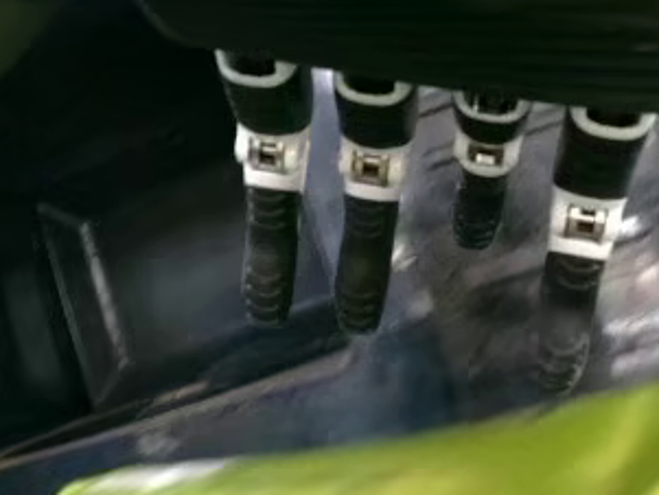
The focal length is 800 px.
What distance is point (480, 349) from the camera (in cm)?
27.0

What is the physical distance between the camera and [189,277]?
59.3 cm

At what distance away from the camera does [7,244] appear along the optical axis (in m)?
0.55

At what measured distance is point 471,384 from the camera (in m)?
0.27

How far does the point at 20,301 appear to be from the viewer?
0.55 m

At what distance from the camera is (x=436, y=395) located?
0.901 feet

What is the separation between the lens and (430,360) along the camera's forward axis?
276mm

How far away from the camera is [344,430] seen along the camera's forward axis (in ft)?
0.95

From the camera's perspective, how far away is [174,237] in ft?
1.96
